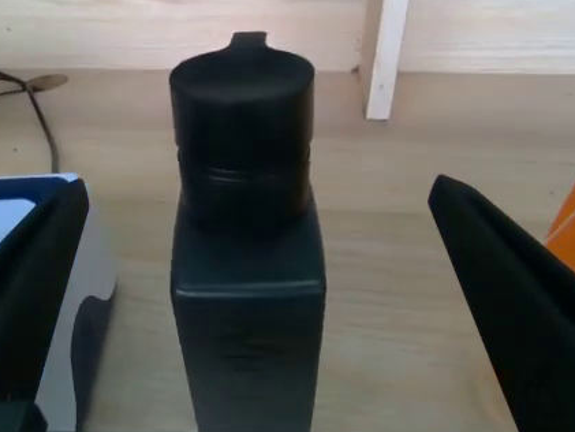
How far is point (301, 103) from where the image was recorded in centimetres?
9.1

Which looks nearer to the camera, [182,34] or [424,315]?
[424,315]

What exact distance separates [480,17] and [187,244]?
1.239 feet

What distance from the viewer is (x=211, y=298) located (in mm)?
95

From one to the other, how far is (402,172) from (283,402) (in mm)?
219

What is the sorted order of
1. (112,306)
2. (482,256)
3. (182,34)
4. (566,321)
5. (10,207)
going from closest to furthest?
(566,321), (482,256), (10,207), (112,306), (182,34)

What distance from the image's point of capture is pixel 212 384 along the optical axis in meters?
0.11

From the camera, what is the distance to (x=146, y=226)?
0.27 meters

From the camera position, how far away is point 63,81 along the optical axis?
17.71 inches

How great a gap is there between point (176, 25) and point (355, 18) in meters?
0.17

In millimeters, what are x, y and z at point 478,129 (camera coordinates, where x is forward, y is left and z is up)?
(352, -139, 64)

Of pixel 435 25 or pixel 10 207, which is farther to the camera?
pixel 435 25

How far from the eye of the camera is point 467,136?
1.131 feet

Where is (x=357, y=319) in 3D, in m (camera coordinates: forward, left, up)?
(0.220, -0.032, -0.049)

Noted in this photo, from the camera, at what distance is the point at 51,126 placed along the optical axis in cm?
37.4

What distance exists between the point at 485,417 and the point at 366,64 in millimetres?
291

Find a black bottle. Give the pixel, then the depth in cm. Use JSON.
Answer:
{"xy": [245, 238], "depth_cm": 10.4}

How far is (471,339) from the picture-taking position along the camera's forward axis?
0.697 feet
